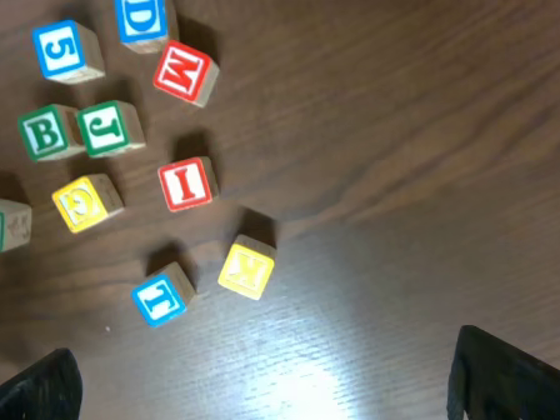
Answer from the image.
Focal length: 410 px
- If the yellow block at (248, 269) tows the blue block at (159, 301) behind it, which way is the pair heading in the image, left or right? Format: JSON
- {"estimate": "right"}
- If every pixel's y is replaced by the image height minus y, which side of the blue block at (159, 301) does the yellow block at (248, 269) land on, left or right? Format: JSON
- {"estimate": "right"}
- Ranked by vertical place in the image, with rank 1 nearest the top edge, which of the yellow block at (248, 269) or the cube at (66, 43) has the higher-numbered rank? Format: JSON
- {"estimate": "the yellow block"}
